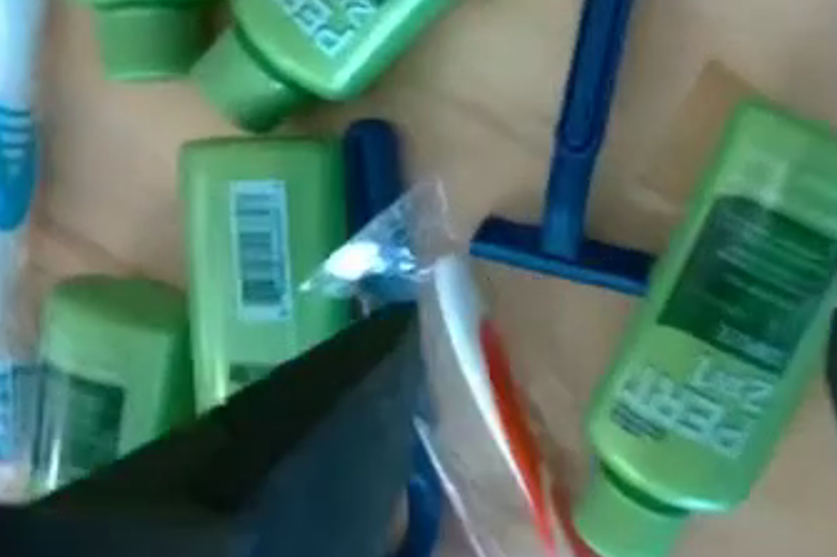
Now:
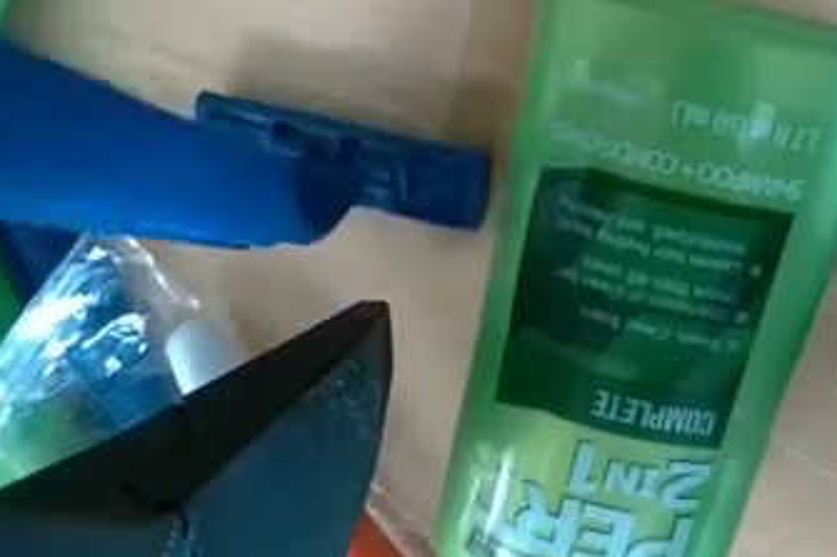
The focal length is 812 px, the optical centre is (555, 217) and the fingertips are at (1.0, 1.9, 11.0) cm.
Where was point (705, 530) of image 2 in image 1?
[760, 431]
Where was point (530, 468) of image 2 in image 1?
[668, 366]
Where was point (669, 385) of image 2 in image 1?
[763, 328]
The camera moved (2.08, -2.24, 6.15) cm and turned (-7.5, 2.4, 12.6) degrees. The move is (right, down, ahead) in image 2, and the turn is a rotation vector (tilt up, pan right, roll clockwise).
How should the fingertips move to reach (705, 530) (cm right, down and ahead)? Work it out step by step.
In image 1: (760, 431)
Lens distortion: small
Corrected for the turn = (760, 431) rotated by (7.5, -2.4, -12.6) degrees = (749, 276)
Parallax in y = 276 - 530 = -254 px
Pixels from centre = 276 - 217 = 59 px
Depth = (focal length * move down - pixels from centre * move ahead) / parallax = (812 * (-2.24) - 59 * 6.15) / (-254) = (-1818.88 - 362.85) / (-254) = -2181.73 / (-254) = 8.6 cm
Right of the camera = (x - centre x) * depth / focal length = (705 - 555) * 8.6 / 812 = 1.6 cm
Down from the camera = (y - centre y) * depth / focal length = (530 - 217) * 8.6 / 812 = 3.3 cm
From the fingertips = (right, down, depth) - fingertips = (1.6, 3.3, 8.6) - (1.0, 1.9, 11.0) = (0.6, 1.4, -2.4) cm
Is that point where the fingertips would close? maybe
